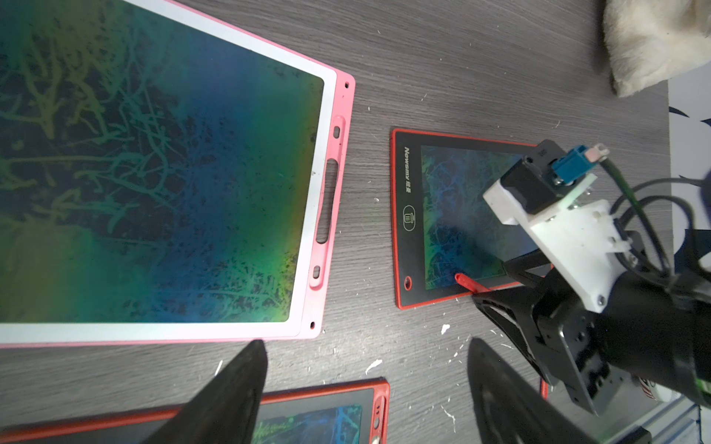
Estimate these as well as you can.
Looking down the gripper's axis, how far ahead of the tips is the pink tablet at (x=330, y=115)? Close to 138 millimetres.
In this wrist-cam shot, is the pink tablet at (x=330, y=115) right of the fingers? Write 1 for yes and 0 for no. 0
